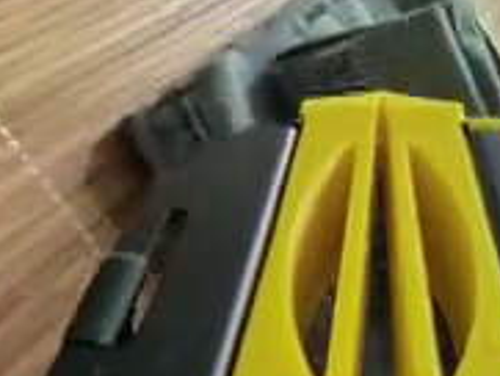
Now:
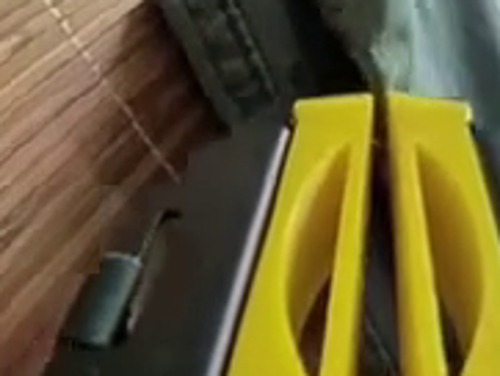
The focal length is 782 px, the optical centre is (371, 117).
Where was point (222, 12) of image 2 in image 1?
[188, 131]
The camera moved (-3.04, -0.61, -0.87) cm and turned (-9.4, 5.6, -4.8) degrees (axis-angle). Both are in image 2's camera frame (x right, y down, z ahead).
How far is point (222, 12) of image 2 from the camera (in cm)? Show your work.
Match in image 1: (188, 131)
Lens distortion: small
With the camera's turn undone = (188, 131) rotated by (9.4, -5.6, 4.8) degrees = (107, -19)
Parallax in x = 107 - 222 = -115 px
Pixels from centre = 107 - 371 = -264 px
Depth = (focal length × move right - pixels from centre × move ahead) / parallax = (782 × (-3.04) - (-264) × (-0.87)) / (-115) = (-2377.28 - 229.68) / (-115) = -2606.96 / (-115) = 22.7 cm
